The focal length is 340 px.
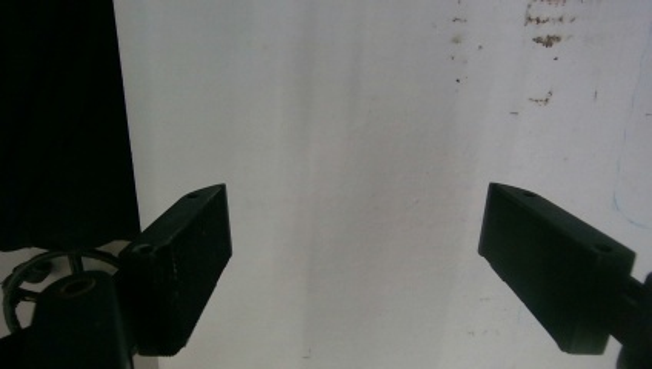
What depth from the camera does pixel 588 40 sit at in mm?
192

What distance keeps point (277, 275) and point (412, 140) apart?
11.8cm

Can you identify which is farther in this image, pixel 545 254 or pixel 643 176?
pixel 643 176

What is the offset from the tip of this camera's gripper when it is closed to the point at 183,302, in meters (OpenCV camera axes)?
(-0.040, 0.019, -0.040)

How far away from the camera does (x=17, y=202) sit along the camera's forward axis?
262 millimetres

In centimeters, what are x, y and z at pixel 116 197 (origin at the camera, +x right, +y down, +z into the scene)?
(-16.3, 1.1, 25.9)

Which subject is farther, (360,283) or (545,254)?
(360,283)

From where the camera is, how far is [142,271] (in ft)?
0.213

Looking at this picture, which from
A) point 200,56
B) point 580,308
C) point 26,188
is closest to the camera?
point 580,308

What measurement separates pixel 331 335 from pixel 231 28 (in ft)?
0.652

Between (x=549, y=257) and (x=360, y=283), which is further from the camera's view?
(x=360, y=283)

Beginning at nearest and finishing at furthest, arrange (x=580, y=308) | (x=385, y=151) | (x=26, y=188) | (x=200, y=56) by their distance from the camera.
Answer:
(x=580, y=308) → (x=200, y=56) → (x=385, y=151) → (x=26, y=188)

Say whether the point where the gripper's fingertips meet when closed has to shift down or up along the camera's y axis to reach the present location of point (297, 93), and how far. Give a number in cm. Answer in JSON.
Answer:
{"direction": "up", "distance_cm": 5.7}

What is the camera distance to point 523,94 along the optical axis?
0.196m

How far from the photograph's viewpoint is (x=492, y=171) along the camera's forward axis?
0.677ft

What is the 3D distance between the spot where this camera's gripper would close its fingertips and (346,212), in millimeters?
94

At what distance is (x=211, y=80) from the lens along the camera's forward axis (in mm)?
181

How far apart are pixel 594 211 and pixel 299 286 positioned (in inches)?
7.87

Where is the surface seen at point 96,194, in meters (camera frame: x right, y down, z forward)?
(-0.178, 0.008, 0.257)

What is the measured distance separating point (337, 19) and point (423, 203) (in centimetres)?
11.8

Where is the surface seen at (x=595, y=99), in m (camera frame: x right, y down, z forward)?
(0.163, -0.051, 0.200)

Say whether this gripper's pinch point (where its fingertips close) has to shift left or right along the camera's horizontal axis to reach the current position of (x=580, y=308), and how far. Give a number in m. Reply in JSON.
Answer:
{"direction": "right", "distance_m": 0.043}

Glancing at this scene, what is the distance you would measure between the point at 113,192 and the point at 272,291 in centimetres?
15.0

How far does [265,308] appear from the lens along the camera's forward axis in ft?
0.711

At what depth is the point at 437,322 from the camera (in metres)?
0.229

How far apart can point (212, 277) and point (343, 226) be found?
4.92 inches

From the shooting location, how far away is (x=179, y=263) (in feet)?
0.232
